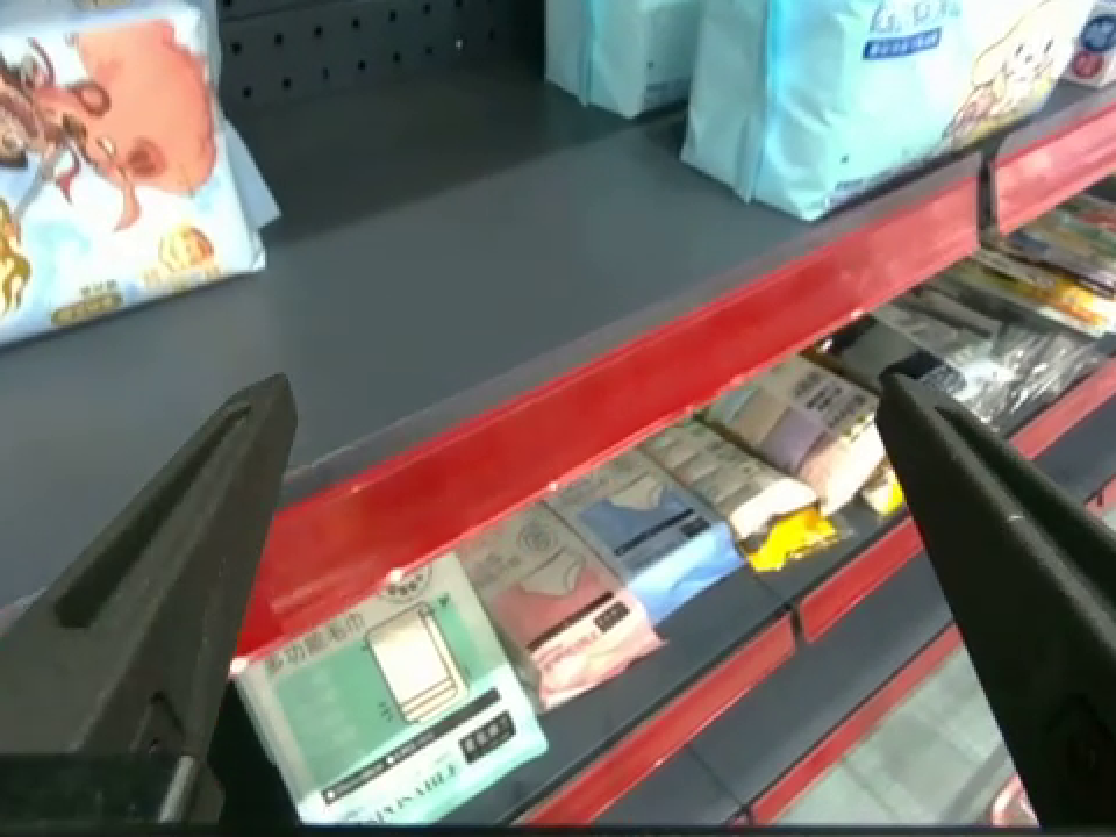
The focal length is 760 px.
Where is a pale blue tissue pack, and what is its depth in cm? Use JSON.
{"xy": [847, 89], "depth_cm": 31.6}
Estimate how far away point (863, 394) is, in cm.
76.8
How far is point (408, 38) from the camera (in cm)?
50.7
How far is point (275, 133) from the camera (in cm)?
45.3
